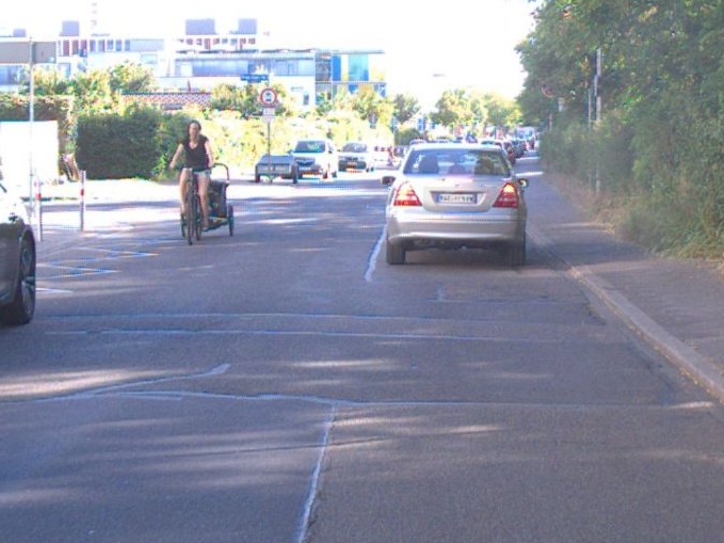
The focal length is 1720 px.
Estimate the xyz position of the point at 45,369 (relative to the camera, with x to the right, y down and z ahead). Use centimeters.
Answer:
(-210, 61, 1166)

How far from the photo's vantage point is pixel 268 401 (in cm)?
1016

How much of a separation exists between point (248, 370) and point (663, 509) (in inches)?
182

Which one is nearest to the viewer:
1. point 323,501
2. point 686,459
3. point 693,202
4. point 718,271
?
point 323,501

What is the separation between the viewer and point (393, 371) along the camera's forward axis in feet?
37.6

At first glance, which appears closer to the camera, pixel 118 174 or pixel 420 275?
pixel 420 275

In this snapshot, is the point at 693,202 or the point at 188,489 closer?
the point at 188,489

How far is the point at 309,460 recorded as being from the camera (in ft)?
27.4

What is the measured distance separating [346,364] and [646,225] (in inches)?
493

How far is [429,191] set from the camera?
19767mm

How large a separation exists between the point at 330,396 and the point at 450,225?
9374mm

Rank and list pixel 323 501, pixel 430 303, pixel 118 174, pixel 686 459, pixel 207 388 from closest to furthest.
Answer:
1. pixel 323 501
2. pixel 686 459
3. pixel 207 388
4. pixel 430 303
5. pixel 118 174

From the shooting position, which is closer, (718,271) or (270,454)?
(270,454)

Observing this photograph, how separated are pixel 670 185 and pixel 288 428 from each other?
47.9ft

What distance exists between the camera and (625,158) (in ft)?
103

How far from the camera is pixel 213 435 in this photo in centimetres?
896

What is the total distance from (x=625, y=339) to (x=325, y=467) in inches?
227

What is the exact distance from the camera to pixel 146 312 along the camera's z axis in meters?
15.5

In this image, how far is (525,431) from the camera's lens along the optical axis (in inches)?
362

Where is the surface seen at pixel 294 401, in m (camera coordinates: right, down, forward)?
(-0.39, 0.71, 10.08)

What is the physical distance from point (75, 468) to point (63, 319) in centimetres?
707

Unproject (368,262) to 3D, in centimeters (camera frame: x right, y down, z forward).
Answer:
(9, -10, 2095)

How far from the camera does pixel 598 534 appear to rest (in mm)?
6728
